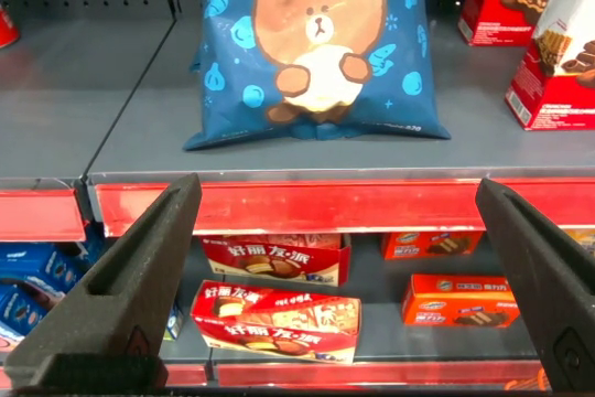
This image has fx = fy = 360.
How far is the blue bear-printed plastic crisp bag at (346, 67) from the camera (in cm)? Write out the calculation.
Physical size ≈ 16.1 cm
Edges: (199, 74), (430, 64)
Apparent size = √((430 - 199)² + (74 - 64)²) = 231 px
Depth = focal length · physical size / apparent size = 360 · 16.1 / 231 = 25.1 cm
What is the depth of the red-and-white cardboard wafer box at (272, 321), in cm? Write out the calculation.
Physical size ≈ 23.6 cm
Edges: (192, 312), (358, 332)
Apparent size = √((358 - 192)² + (332 - 312)²) = 167 px
Depth = focal length · physical size / apparent size = 360 · 23.6 / 167 = 50.9 cm
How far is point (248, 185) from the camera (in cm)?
26.1
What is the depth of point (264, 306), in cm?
50.9
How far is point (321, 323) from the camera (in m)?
0.495
